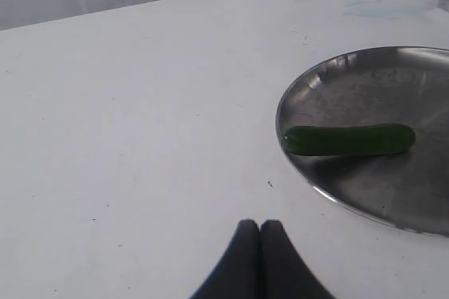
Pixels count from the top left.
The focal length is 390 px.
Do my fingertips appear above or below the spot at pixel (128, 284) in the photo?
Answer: above
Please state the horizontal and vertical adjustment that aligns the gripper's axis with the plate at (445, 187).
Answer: right by 14.1 cm, down by 6.2 cm
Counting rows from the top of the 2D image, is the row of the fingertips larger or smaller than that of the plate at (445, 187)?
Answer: larger
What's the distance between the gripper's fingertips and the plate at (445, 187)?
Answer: approx. 22.6 cm
